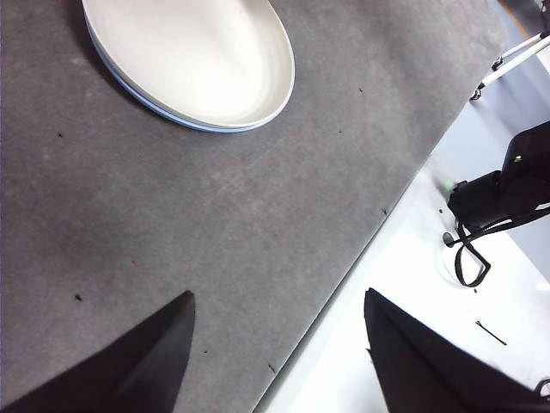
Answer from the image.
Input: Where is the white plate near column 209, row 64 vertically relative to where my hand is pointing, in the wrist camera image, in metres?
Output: up: 0.068
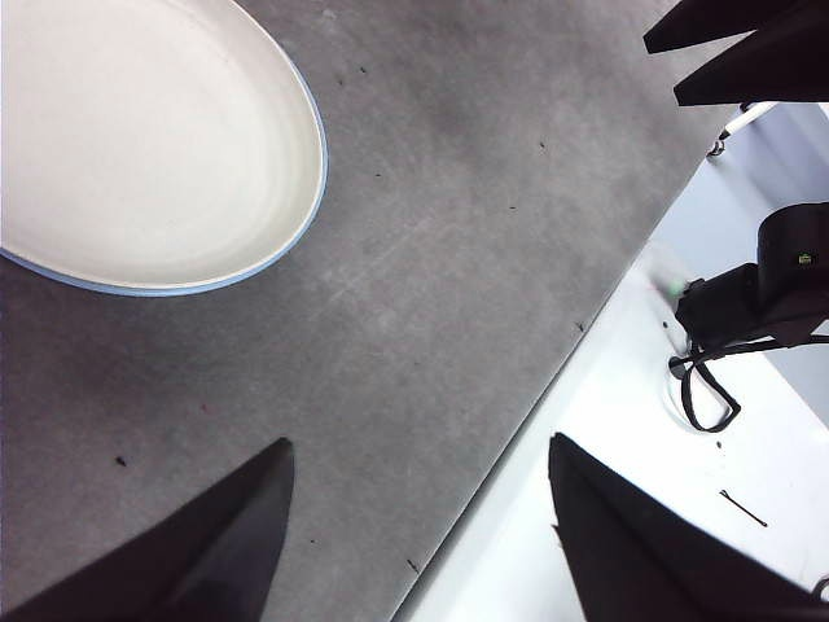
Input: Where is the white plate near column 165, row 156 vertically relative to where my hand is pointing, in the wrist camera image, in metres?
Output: up: 0.038
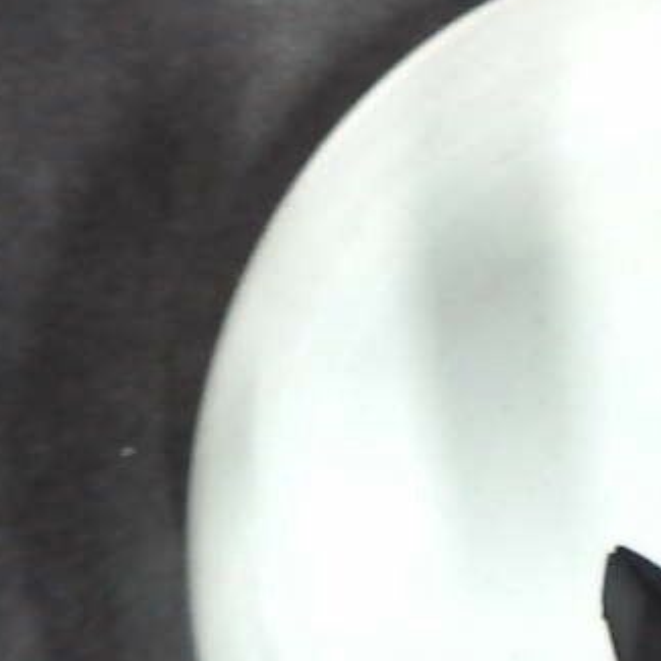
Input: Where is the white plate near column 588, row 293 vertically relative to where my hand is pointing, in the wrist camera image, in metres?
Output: up: 0.020
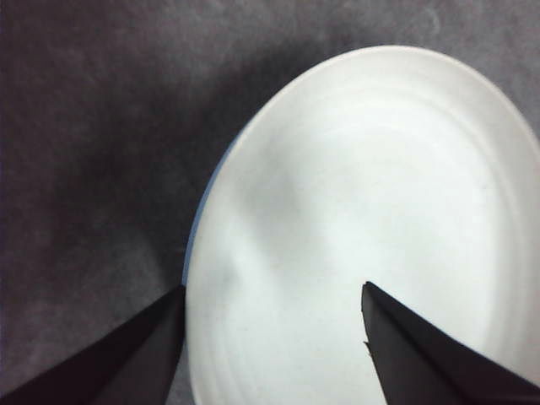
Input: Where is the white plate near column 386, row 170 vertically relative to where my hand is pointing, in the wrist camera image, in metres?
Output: up: 0.023
